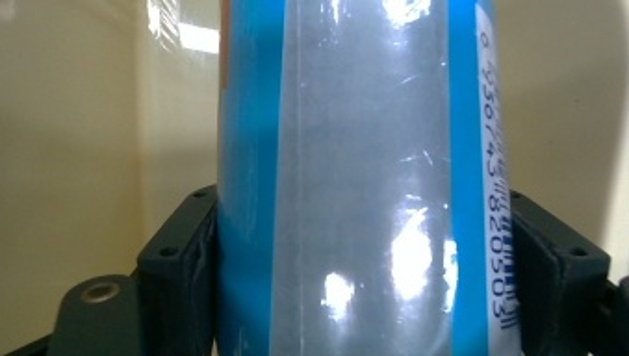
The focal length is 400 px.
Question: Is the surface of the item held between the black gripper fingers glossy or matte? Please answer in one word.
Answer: Glossy

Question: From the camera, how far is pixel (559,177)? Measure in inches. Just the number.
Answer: 4.7

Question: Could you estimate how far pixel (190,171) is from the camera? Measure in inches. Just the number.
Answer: 9.0

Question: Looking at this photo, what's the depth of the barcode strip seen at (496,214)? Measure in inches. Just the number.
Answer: 2.8

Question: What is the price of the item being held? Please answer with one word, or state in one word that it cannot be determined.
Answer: Unknown

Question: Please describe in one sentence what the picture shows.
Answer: The picture shows a close view of a shiny, plastic-wrapped blue and grey item with a printed barcode along its right side, held between black gripper fingers against a beige background.

